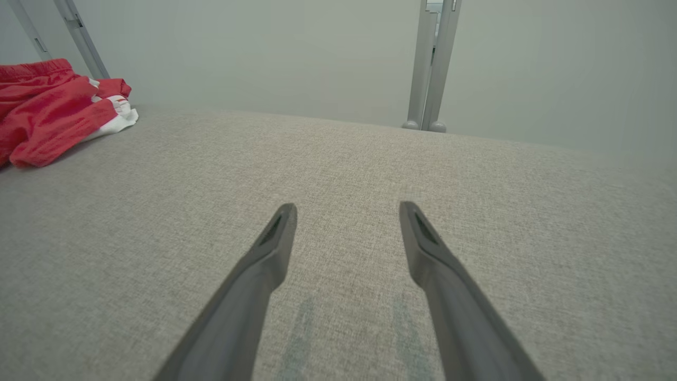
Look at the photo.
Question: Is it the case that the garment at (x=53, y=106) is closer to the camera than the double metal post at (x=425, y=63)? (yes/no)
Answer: Yes

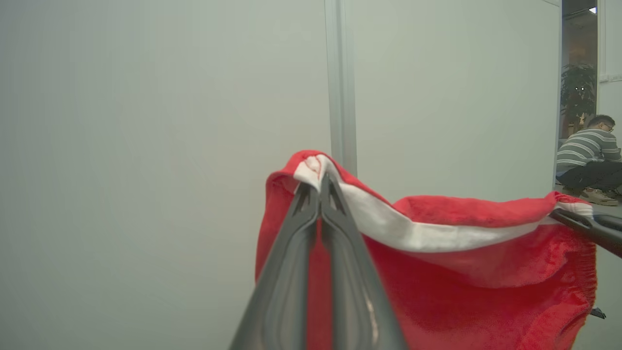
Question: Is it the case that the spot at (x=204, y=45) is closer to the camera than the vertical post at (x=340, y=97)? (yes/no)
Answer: Yes

